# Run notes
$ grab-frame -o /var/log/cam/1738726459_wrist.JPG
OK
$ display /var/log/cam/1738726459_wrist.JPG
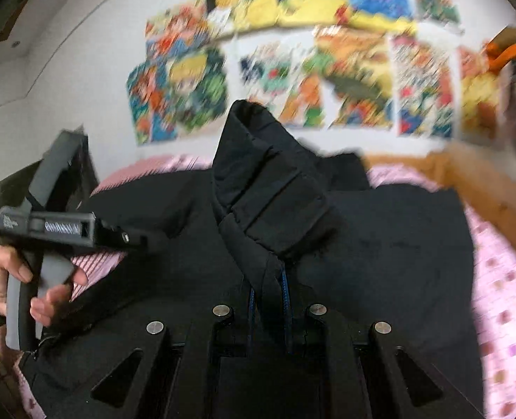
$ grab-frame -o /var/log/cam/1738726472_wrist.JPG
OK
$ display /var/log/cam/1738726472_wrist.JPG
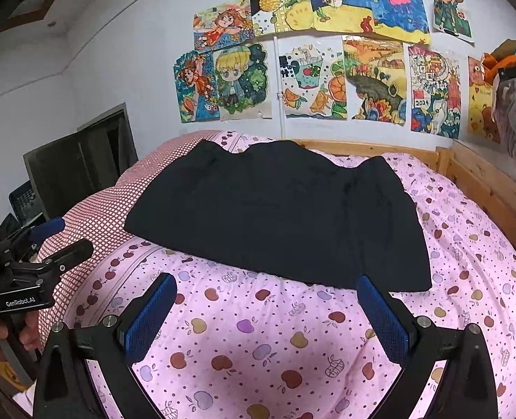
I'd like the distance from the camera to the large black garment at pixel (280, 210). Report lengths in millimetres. approximately 305 millimeters
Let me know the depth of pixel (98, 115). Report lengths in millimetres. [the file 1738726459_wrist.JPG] approximately 865 millimeters
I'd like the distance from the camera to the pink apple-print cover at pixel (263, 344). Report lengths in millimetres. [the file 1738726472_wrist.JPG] approximately 193 millimeters
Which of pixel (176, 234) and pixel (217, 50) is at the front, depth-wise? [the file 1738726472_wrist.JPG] pixel (176, 234)
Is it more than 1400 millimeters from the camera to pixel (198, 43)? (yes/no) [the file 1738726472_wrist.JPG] no
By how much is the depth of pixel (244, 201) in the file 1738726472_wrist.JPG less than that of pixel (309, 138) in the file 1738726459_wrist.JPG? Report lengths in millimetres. 394 millimeters
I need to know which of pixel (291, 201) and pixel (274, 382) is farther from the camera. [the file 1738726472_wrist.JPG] pixel (291, 201)
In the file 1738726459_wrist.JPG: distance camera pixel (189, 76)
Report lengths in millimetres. approximately 693 millimeters
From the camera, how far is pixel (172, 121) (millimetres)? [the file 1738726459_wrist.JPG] approximately 793 millimeters
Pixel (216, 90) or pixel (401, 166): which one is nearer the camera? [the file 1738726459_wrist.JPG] pixel (401, 166)
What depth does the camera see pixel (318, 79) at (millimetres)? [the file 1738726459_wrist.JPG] approximately 611 millimeters
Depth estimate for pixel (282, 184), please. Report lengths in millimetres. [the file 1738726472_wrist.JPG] approximately 338 millimeters
